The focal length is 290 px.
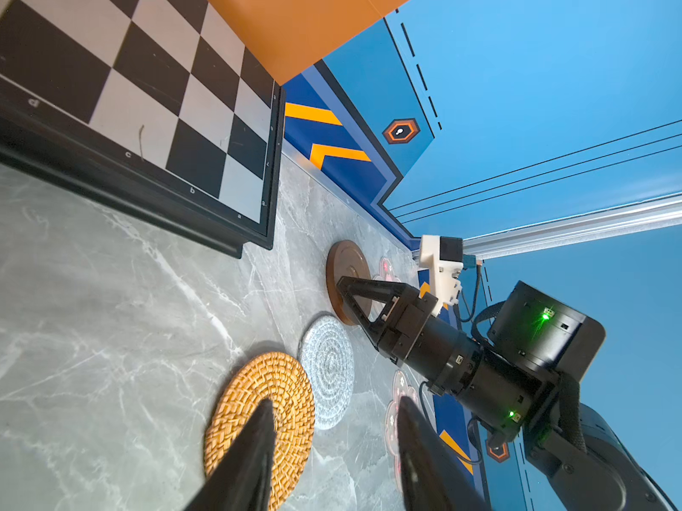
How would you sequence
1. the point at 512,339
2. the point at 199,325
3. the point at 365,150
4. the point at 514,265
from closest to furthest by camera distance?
the point at 199,325 → the point at 512,339 → the point at 365,150 → the point at 514,265

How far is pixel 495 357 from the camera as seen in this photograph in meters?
0.274

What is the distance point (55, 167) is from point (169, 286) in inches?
3.20

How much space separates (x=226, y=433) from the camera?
0.648 feet

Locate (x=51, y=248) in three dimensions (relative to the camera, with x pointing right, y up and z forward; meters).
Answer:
(-0.144, 0.003, 0.140)

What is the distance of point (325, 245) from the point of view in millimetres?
364

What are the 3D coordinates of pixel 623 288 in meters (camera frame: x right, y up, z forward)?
(0.561, -0.061, 0.577)

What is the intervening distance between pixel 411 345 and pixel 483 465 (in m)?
0.556

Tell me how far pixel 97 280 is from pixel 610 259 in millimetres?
817

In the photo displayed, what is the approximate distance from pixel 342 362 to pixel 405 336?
108 mm

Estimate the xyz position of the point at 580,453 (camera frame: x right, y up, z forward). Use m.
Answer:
(0.174, -0.134, 0.213)

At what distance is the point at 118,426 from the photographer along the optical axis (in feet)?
0.495

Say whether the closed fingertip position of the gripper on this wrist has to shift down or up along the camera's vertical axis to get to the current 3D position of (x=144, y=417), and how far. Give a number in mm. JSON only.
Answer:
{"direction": "down", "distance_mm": 36}

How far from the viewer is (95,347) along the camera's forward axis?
5.84 inches

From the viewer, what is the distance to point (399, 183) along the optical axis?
47.7 cm

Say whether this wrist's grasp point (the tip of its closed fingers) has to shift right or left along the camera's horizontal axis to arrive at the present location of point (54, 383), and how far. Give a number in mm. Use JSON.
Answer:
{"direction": "left", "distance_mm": 132}

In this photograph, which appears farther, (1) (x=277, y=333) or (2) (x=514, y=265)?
(2) (x=514, y=265)

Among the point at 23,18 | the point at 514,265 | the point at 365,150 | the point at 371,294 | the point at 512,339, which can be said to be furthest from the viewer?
the point at 514,265

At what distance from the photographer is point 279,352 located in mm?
251

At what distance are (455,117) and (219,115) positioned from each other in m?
0.279

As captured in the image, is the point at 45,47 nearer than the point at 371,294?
Yes

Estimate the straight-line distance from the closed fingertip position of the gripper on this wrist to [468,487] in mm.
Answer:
45

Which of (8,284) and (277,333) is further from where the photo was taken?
(277,333)

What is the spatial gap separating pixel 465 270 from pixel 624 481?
0.555m

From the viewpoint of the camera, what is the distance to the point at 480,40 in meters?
0.265

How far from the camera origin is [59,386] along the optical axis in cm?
13.4

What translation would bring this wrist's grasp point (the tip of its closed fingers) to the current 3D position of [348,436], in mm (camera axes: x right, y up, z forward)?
(10, -145, 238)
